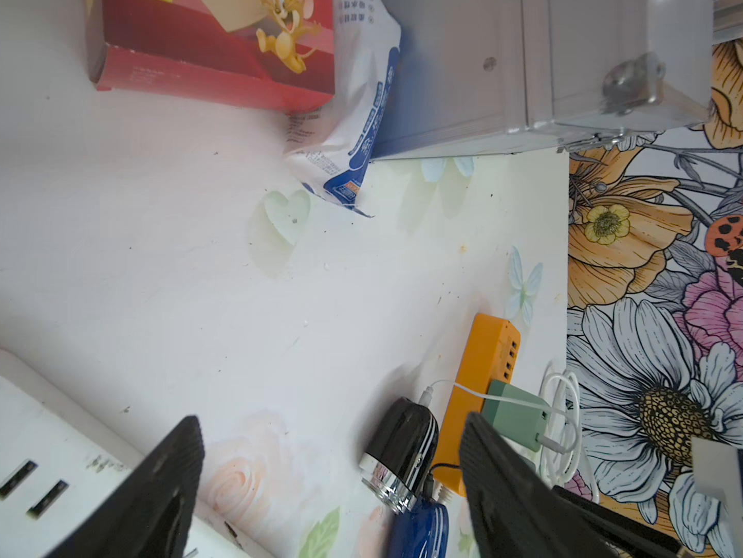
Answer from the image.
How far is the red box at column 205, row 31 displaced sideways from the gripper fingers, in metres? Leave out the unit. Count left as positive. +0.052
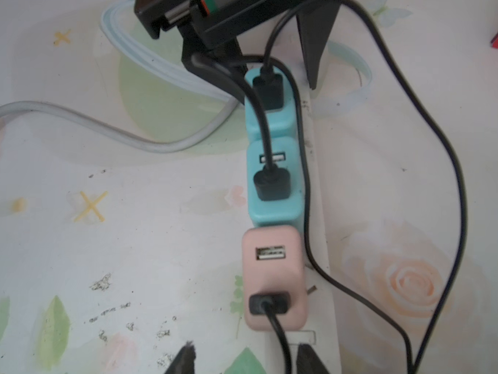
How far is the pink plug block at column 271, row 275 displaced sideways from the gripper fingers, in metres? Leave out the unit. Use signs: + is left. -0.011
